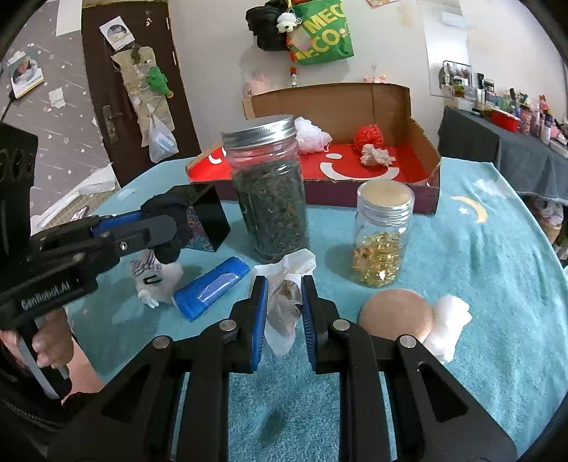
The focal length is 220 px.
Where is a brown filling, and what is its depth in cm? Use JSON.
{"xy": [284, 306], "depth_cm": 11.8}
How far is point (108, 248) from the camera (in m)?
0.092
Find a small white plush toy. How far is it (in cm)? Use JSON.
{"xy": [156, 281], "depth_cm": 18.1}
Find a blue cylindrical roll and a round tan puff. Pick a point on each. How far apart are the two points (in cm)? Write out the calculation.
Blue cylindrical roll: at (209, 288), depth ≈ 17.8 cm
Round tan puff: at (394, 313), depth ≈ 12.6 cm
Gap across the image ≈ 13.9 cm
Depth gap = 17.8 - 12.6 = 5.2 cm
Distance = √(gap across the image² + depth gap²) = √(13.9² + 5.2²) = 14.8 cm
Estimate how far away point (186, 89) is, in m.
1.415
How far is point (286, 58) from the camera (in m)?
1.061
